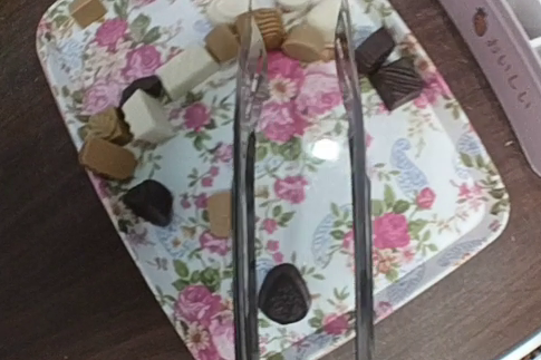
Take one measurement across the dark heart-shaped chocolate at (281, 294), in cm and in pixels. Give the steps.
Real span ≈ 3.2 cm
Edge pixels: (270, 271), (295, 321)
Span in pixels = sqrt((295 - 270)^2 + (321 - 271)^2) = 56 px
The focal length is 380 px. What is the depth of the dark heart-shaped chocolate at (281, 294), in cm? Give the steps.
Depth = focal length * real span / span in pixels = 380 * 3.2 / 56 = 21.7 cm
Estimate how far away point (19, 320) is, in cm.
21.5
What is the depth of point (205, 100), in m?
0.22
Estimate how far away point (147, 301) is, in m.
0.22
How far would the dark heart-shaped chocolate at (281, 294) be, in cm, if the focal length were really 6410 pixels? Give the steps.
Depth = focal length * real span / span in pixels = 6410 * 3.2 / 56 = 366.3 cm
